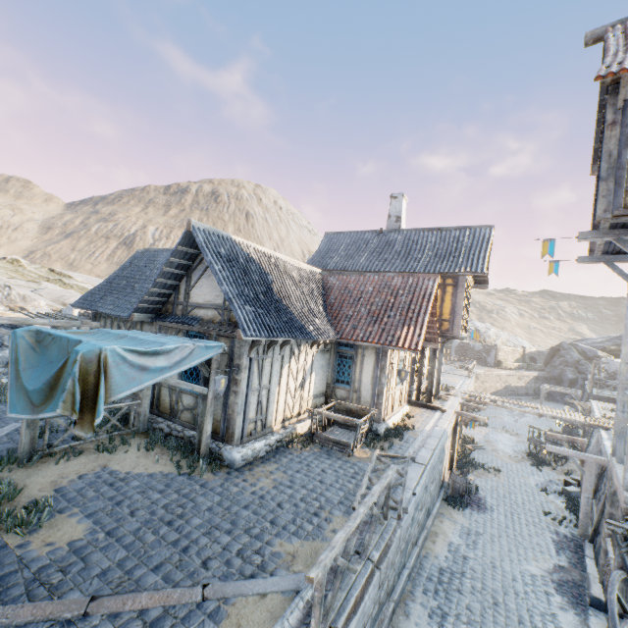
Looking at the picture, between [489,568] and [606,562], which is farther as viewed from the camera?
[489,568]

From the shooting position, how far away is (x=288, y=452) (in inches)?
367

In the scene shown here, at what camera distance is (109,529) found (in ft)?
18.0

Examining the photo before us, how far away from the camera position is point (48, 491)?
6344mm

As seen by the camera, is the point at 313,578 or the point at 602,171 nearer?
the point at 313,578

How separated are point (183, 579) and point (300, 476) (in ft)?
12.3

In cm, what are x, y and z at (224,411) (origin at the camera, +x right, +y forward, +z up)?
(-246, 862, -268)

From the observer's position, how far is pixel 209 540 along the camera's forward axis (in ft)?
18.0

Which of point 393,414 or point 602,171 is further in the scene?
point 393,414

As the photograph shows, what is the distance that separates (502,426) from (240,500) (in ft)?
88.6

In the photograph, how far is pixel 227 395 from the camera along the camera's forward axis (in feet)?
28.2

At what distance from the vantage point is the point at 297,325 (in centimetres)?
1020

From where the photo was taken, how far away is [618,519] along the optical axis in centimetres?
698

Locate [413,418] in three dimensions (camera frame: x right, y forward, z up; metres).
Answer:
(4.55, 14.34, -4.77)

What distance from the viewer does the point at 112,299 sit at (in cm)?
1255

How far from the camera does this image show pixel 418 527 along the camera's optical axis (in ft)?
30.2

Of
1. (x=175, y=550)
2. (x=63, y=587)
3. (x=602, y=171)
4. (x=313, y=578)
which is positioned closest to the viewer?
(x=313, y=578)

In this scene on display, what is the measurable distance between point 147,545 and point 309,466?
431cm

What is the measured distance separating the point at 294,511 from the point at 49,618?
3943 millimetres

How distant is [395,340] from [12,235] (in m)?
93.2

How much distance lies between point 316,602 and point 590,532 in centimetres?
1348

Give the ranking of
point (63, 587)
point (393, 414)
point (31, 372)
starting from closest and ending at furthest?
point (63, 587), point (31, 372), point (393, 414)

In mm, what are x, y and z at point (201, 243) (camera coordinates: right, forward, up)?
(-3134, 8758, 1957)
